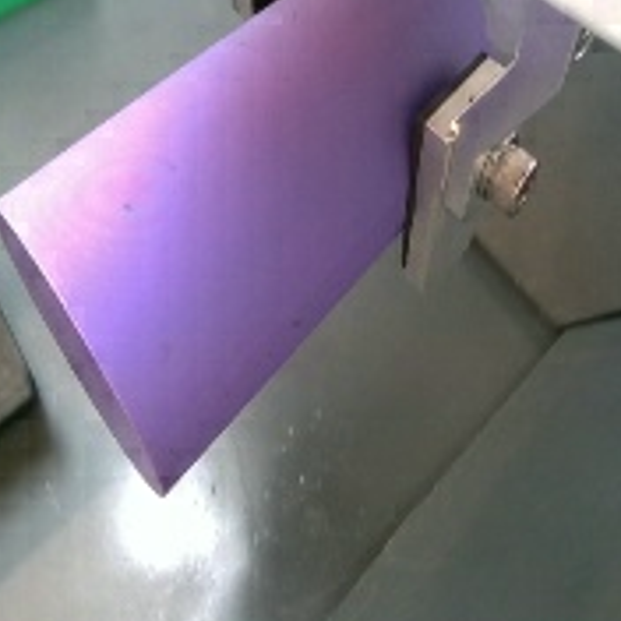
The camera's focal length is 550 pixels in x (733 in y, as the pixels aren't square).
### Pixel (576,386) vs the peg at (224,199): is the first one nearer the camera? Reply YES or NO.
NO

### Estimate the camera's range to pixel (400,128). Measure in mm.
Pixel (400,128) has a depth from the camera of 117 millimetres.

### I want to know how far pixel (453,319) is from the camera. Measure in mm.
The depth of pixel (453,319) is 274 millimetres.

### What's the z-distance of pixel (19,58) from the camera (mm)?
The image puts pixel (19,58) at a depth of 342 millimetres.

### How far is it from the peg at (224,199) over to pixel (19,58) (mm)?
Between the peg at (224,199) and pixel (19,58), the distance is 313 millimetres.

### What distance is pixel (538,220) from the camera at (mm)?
Seen from the camera, pixel (538,220) lies at a depth of 266 millimetres.

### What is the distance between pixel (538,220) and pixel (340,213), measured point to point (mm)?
The estimated distance from pixel (340,213) to pixel (538,220) is 189 millimetres.

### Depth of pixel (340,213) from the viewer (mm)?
In this image, the depth of pixel (340,213) is roughly 110 millimetres.

